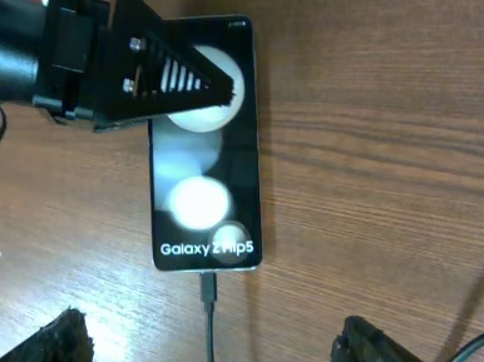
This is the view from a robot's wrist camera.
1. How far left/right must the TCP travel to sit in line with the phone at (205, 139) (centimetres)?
Left: 1 centimetre.
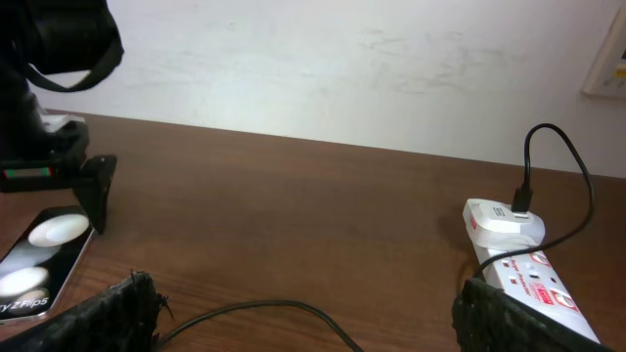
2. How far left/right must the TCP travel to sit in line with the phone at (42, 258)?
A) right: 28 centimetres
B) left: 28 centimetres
B
